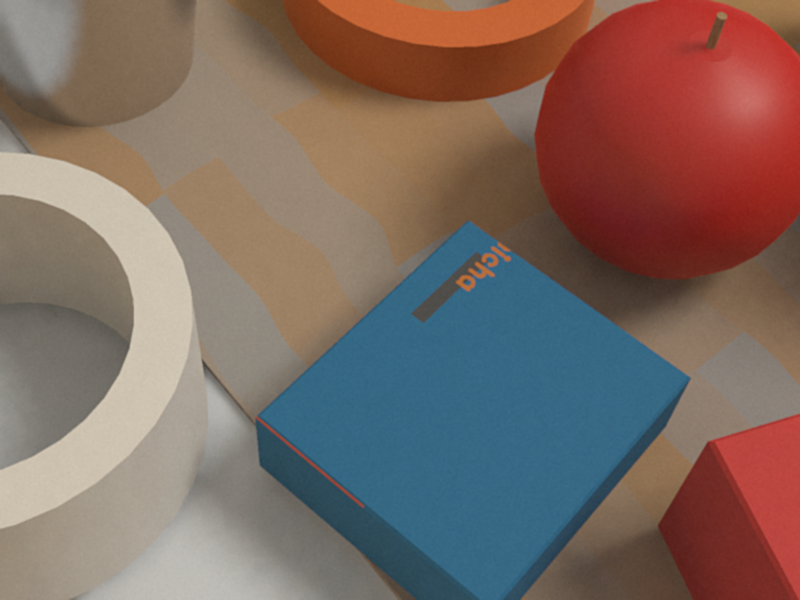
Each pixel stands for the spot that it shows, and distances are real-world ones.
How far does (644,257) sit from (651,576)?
8.1 cm

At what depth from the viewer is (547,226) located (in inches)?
14.06

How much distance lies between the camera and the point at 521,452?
285 mm

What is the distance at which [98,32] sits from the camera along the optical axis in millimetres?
331

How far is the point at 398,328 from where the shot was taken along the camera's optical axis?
0.989 feet

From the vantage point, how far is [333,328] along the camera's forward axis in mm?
333

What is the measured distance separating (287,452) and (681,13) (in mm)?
150

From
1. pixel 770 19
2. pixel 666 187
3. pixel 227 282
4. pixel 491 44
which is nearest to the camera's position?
pixel 666 187

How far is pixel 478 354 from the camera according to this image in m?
0.299

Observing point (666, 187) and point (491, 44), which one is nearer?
point (666, 187)

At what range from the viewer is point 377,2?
371 millimetres

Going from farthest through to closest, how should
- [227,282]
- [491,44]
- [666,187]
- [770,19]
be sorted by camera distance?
[770,19]
[491,44]
[227,282]
[666,187]

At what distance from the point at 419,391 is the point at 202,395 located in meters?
0.055

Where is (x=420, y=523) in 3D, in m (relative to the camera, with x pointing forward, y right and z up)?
(0.273, 0.005, -0.051)

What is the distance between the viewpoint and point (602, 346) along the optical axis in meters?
0.302

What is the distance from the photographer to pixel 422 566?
0.273 meters

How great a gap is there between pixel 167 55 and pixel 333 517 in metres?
0.150

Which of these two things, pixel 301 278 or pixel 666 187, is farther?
pixel 301 278

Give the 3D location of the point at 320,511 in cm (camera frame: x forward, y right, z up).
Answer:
(29.8, -2.0, -5.2)

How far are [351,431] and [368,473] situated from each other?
1.2 cm

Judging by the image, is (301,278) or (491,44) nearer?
(301,278)

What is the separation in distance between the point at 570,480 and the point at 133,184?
0.525 feet

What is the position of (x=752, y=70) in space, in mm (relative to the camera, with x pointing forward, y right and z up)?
(300, 88, 57)
